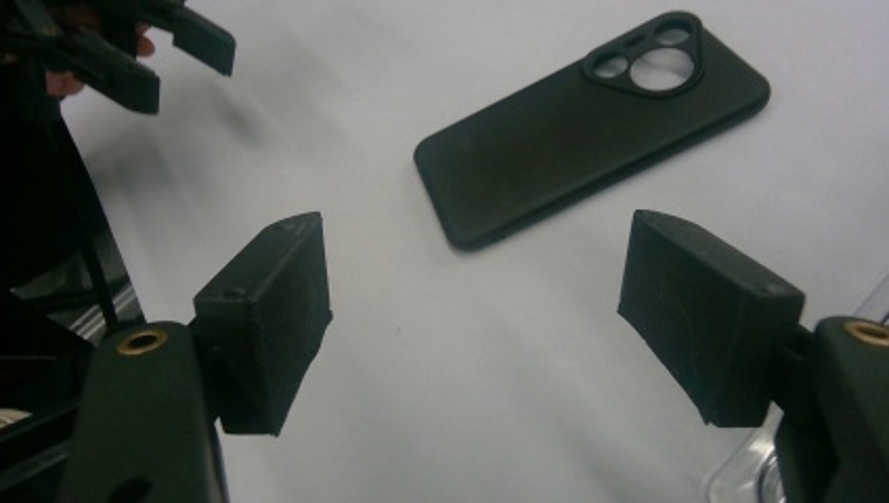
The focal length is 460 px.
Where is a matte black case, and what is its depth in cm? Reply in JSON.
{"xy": [583, 128], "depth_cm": 22.4}
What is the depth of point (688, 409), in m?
0.17
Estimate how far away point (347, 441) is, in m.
0.20
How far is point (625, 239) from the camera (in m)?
0.20
